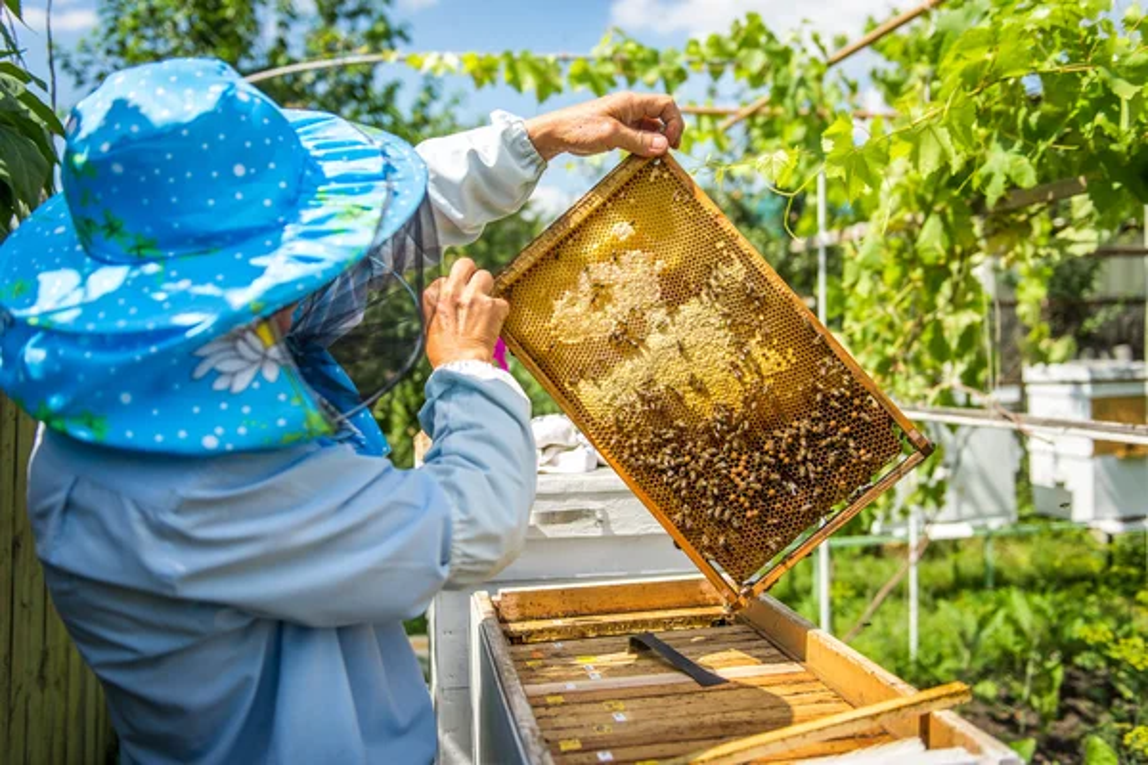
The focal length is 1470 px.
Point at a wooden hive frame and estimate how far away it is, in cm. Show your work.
Position in the image: (787, 297)
Endpoints: (569, 213), (829, 534)
Span in the image = sqrt((829 - 569)^2 + (534 - 213)^2) = 413 px
True span: about 43.5 cm
Depth = focal length * true span / span in the image = 1470 * 43.5 / 413 = 154.8 cm
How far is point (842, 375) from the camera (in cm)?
155.5
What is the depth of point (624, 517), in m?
1.88
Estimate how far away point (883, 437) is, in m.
1.56
